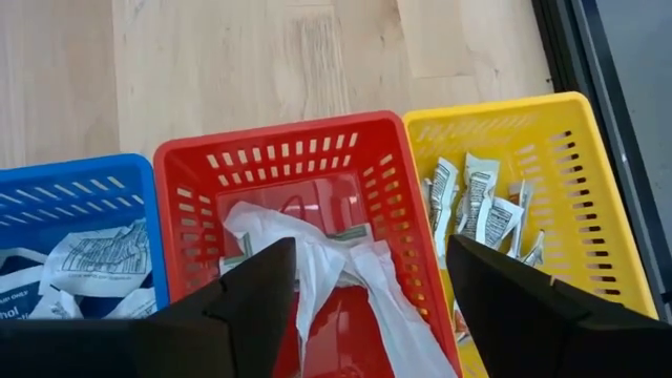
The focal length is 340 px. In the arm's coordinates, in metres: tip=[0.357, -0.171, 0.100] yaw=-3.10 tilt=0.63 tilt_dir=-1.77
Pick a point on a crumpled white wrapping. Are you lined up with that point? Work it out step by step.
Crumpled white wrapping: at (316, 264)
Where the gripper would land if lowered vertically: (332, 261)
Offset right in the picture ~ -0.009 m
Offset up in the picture ~ -0.002 m
Picture right, in the arm's axes = (cos(yaw), sin(yaw)) = (cos(-3.10), sin(-3.10)) = (-0.999, -0.042)
Picture up, in the arm's axes = (-sin(yaw), cos(yaw)) = (0.042, -0.999)
Move = offset right * picture right + offset up * picture up = -0.009 * (-0.999, -0.042) + (-0.002) * (0.042, -0.999) = (0.009, 0.002) m
Goal = tip + move = (0.357, -0.171) + (0.009, 0.002) = (0.366, -0.169) m
Distance to move = sqrt(0.009**2 + 0.002**2) = 0.009 m
Lined up (within 0.02 m)? 0.009 < 0.02, so yes
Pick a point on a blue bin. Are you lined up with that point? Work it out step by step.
Blue bin: at (63, 189)
Where the gripper would land if lowered vertically: (332, 261)
Offset right in the picture ~ -0.124 m
Offset up in the picture ~ 0.028 m
Picture right, in the arm's axes = (cos(yaw), sin(yaw)) = (cos(-3.10), sin(-3.10)) = (-0.999, -0.042)
Picture up, in the arm's axes = (-sin(yaw), cos(yaw)) = (0.042, -0.999)
Move = offset right * picture right + offset up * picture up = -0.124 * (-0.999, -0.042) + 0.028 * (0.042, -0.999) = (0.125, -0.023) m
Goal = tip + move = (0.357, -0.171) + (0.125, -0.023) = (0.482, -0.194) m
Distance to move = sqrt(0.125**2 + (-0.023)**2) = 0.127 m
Lined up (within 0.02 m)? 0.127 >= 0.02, so no
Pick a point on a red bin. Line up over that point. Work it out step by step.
Red bin: at (278, 158)
Where the gripper would land if lowered vertically: (332, 261)
Offset right in the picture ~ -0.031 m
Offset up in the picture ~ 0.051 m
Picture right, in the arm's axes = (cos(yaw), sin(yaw)) = (cos(-3.10), sin(-3.10)) = (-0.999, -0.042)
Picture up, in the arm's axes = (-sin(yaw), cos(yaw)) = (0.042, -0.999)
Move = offset right * picture right + offset up * picture up = -0.031 * (-0.999, -0.042) + 0.051 * (0.042, -0.999) = (0.033, -0.050) m
Goal = tip + move = (0.357, -0.171) + (0.033, -0.050) = (0.390, -0.221) m
Distance to move = sqrt(0.033**2 + (-0.050)**2) = 0.060 m
Lined up before moving (within 0.02 m)? 0.060 >= 0.02, so no
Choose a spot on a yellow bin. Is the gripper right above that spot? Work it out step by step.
Yellow bin: at (525, 138)
Where the gripper would land if lowered vertically: (332, 261)
Offset right in the picture ~ 0.121 m
Offset up in the picture ~ 0.076 m
Picture right, in the arm's axes = (cos(yaw), sin(yaw)) = (cos(-3.10), sin(-3.10)) = (-0.999, -0.042)
Picture up, in the arm's axes = (-sin(yaw), cos(yaw)) = (0.042, -0.999)
Move = offset right * picture right + offset up * picture up = 0.121 * (-0.999, -0.042) + 0.076 * (0.042, -0.999) = (-0.118, -0.081) m
Goal = tip + move = (0.357, -0.171) + (-0.118, -0.081) = (0.239, -0.252) m
Distance to move = sqrt((-0.118)**2 + (-0.081)**2) = 0.143 m
Lined up (within 0.02 m)? 0.143 >= 0.02, so no
